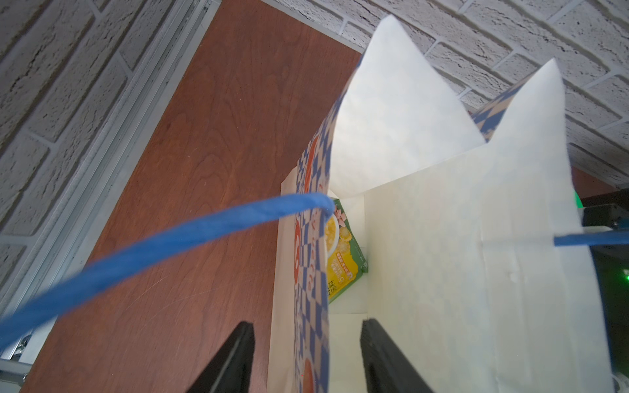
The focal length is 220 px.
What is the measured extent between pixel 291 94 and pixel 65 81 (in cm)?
29.4

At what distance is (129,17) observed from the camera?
314 mm

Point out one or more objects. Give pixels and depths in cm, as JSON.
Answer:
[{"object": "yellow-printed packet", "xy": [343, 251], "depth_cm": 33.7}]

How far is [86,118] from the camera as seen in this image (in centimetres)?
30.1

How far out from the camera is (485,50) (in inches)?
16.77

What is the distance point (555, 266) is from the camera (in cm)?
11.5

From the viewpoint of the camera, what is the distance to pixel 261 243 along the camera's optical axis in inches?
12.90

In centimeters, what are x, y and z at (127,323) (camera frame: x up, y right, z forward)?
(-13.9, -22.4, 26.9)

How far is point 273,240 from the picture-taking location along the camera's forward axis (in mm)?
333

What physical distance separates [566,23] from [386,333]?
0.577 metres

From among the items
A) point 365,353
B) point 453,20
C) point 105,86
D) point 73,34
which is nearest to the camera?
point 365,353

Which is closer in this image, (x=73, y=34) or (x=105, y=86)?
(x=73, y=34)

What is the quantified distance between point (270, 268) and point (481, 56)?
1.814 feet

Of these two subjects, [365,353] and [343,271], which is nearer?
[365,353]

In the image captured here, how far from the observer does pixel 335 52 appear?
443 mm

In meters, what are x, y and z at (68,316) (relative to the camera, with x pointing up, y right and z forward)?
(-0.125, -0.283, 0.257)

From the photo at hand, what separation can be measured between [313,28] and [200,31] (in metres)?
0.215

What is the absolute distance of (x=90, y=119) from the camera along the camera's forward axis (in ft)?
1.009
